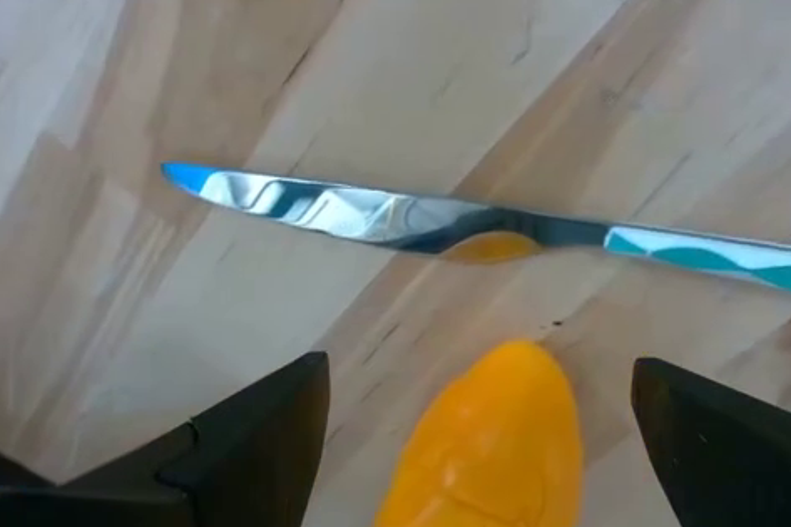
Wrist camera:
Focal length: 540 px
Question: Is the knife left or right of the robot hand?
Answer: right

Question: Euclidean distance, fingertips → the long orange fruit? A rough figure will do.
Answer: 3 centimeters

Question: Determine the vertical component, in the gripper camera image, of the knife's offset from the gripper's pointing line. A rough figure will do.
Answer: up by 2 centimeters

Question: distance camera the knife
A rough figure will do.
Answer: 14 centimeters

